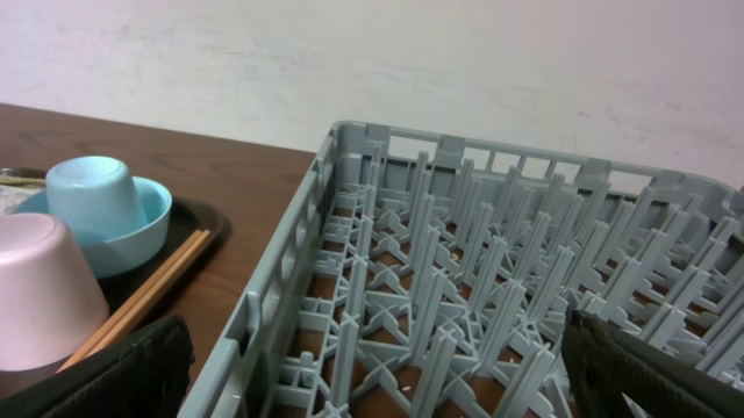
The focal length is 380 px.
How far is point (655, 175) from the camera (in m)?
0.466
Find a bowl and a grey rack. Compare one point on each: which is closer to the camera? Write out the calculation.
Bowl: at (52, 301), depth: about 23.6 cm
Grey rack: at (414, 280), depth: about 34.0 cm
Comparison: 23.6 < 34.0
Answer: bowl
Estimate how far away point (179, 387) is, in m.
0.091
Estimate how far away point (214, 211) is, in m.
0.436
